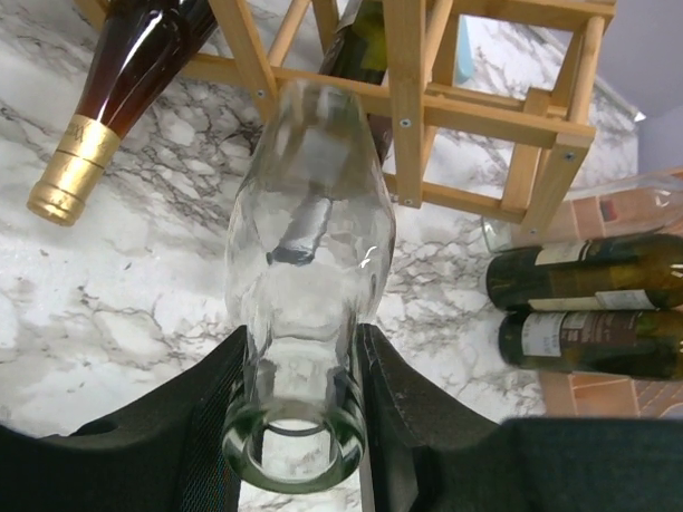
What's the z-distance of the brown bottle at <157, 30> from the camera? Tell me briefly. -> That's 298 mm.
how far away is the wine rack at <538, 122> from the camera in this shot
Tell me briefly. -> Roughly 295 mm from the viewpoint.
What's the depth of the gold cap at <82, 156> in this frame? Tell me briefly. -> Its depth is about 281 mm.
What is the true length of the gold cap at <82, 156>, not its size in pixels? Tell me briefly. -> It comes to about 65 mm.
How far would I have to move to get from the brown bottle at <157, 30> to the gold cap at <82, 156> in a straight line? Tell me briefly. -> Roughly 93 mm in a straight line.
